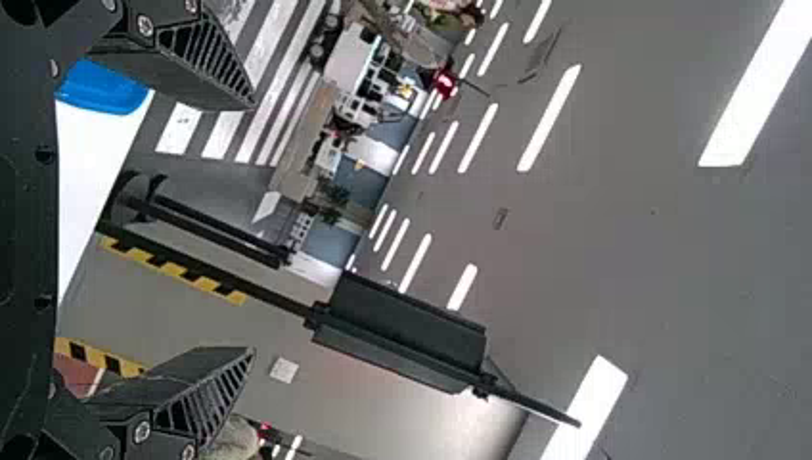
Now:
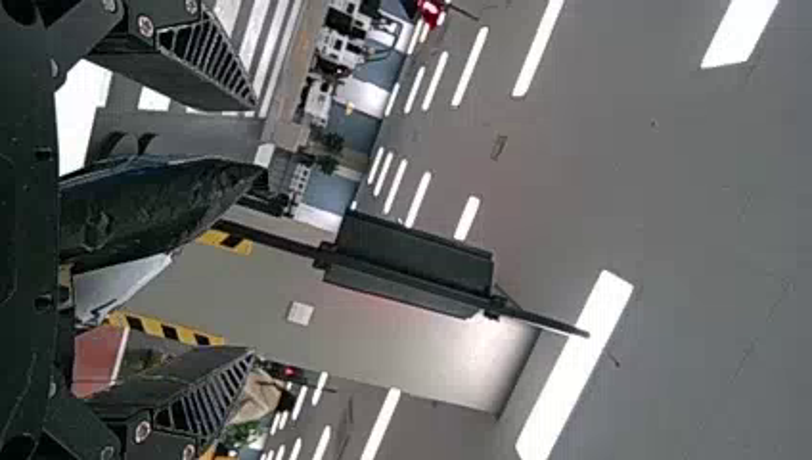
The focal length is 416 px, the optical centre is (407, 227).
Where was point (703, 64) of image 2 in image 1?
[701, 161]
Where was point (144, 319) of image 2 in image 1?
[122, 360]
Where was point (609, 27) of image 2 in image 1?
[613, 117]
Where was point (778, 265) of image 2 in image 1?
[777, 371]
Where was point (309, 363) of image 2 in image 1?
[285, 425]
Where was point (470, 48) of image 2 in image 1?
[479, 121]
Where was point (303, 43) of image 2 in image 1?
[321, 101]
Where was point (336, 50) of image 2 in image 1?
[352, 110]
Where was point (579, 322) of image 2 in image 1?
[570, 410]
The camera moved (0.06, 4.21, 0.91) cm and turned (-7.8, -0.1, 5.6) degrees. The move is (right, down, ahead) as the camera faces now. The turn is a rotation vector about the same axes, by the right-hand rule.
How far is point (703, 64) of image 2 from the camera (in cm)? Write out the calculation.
In image 1: (701, 161)
Lens distortion: small
With the camera's turn undone = (701, 161) rotated by (7.8, 0.1, -5.6) degrees = (702, 71)
Parallax in y = 71 - 64 = 7 px, too small to triangulate
Estimated depth ≈ 210.7 cm
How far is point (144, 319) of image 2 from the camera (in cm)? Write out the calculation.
In image 1: (122, 360)
Lens distortion: small
With the camera's turn undone = (122, 360) rotated by (7.8, 0.1, -5.6) degrees = (145, 326)
Parallax in y = 326 - 319 = 7 px, too small to triangulate
Estimated depth ≈ 218.7 cm
